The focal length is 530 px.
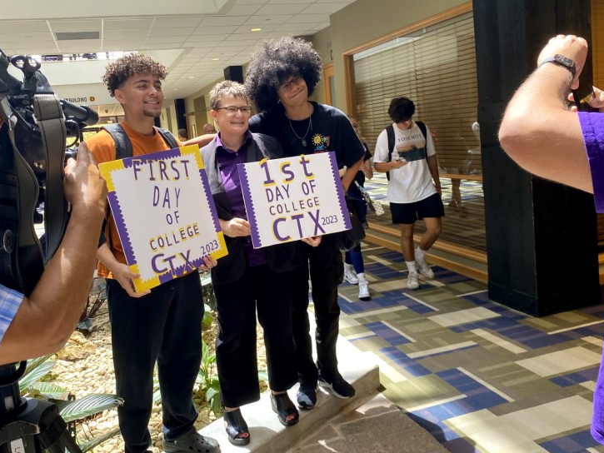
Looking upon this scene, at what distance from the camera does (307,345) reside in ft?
8.57

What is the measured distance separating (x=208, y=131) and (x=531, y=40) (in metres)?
3.92

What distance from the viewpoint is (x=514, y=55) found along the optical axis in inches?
146

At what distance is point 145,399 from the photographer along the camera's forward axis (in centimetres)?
202

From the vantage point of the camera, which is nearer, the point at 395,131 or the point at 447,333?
the point at 447,333

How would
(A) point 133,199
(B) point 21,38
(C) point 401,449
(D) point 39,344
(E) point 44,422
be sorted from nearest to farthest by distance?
(D) point 39,344, (E) point 44,422, (A) point 133,199, (C) point 401,449, (B) point 21,38

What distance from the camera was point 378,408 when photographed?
2734mm

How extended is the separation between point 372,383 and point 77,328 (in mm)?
2332

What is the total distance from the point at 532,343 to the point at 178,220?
8.38ft

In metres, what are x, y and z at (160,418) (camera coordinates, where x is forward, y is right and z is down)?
(2.82, -0.75, 1.02)

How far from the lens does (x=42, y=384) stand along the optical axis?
2714 mm

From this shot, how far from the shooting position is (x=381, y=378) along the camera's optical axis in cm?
312

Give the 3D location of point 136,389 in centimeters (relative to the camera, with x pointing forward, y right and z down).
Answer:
(199, -62, 61)

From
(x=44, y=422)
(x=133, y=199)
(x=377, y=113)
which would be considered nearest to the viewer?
(x=44, y=422)

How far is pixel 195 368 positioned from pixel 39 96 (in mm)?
1429

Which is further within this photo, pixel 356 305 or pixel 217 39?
pixel 217 39

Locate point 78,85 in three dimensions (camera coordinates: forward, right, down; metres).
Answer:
(15.74, -6.65, -4.21)

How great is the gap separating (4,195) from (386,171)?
13.9 ft

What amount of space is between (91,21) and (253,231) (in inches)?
267

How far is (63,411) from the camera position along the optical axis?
2.01 meters

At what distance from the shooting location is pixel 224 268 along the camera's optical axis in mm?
2259

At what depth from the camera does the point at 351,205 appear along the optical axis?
279 cm
